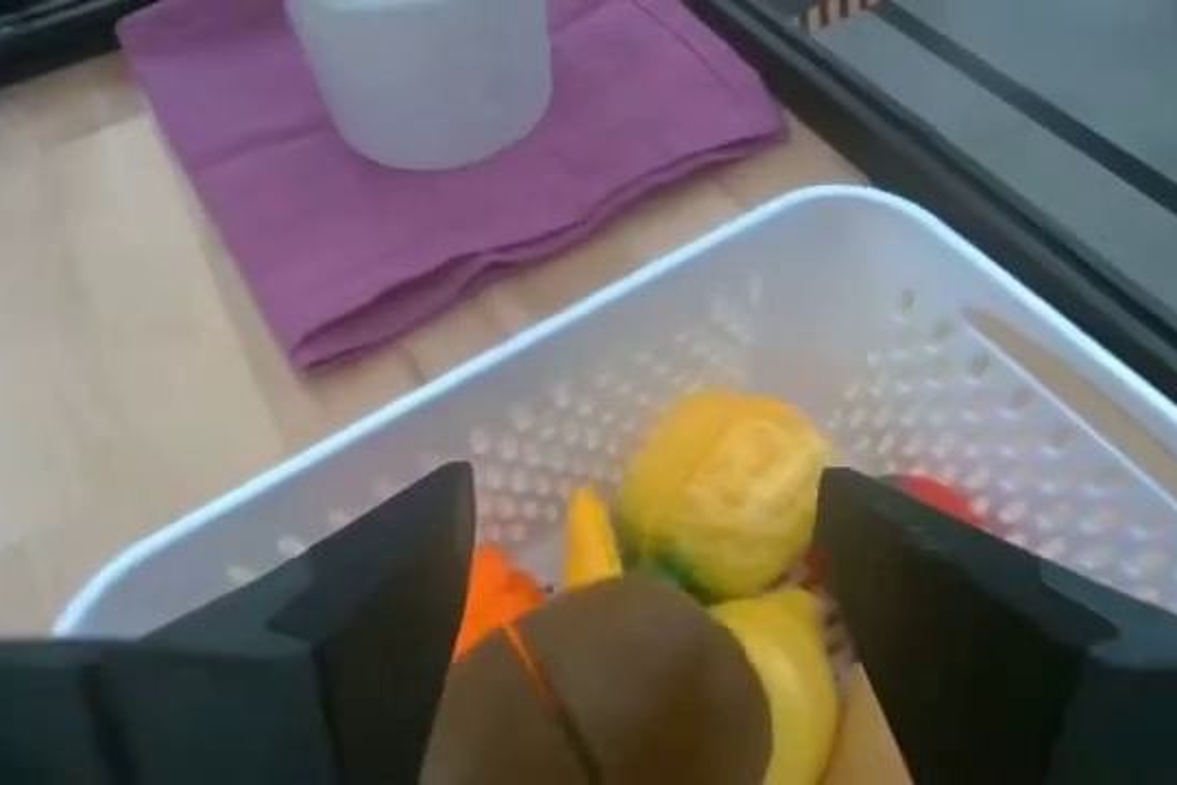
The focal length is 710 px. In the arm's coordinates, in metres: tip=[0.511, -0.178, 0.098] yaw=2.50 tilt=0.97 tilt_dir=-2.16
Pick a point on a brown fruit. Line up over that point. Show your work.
Brown fruit: pixel (589, 677)
Going straight down, the gripper lands at: (653, 571)
Gap right in the image ≈ -0.011 m
Gap up in the image ≈ -0.020 m
Image right, in the arm's axes = (cos(yaw), sin(yaw)) = (cos(2.50), sin(2.50)) = (-0.801, 0.598)
Image up, in the arm's axes = (-sin(yaw), cos(yaw)) = (-0.598, -0.801)
Move = gap right × image right + gap up × image up = -0.011 × (-0.801, 0.598) + (-0.020) × (-0.598, -0.801) = (0.021, 0.009) m
New position = tip + move = (0.511, -0.178) + (0.021, 0.009) = (0.532, -0.169) m
Length of the move = √(0.021² + 0.009²) = 0.023 m
Lined up already (within 0.02 m)? 0.023 ≥ 0.02, so no
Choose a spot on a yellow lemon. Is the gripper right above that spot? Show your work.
Yellow lemon: pixel (724, 485)
Going straight down, the gripper lands at: (653, 571)
Gap right in the image ≈ 0.019 m
Gap up in the image ≈ 0.030 m
Image right, in the arm's axes = (cos(yaw), sin(yaw)) = (cos(2.50), sin(2.50)) = (-0.801, 0.598)
Image up, in the arm's axes = (-sin(yaw), cos(yaw)) = (-0.598, -0.801)
Move = gap right × image right + gap up × image up = 0.019 × (-0.801, 0.598) + 0.030 × (-0.598, -0.801) = (-0.033, -0.013) m
New position = tip + move = (0.511, -0.178) + (-0.033, -0.013) = (0.478, -0.191) m
Length of the move = √((-0.033)² + (-0.013)²) = 0.035 m
Lined up (within 0.02 m)? 0.035 ≥ 0.02, so no
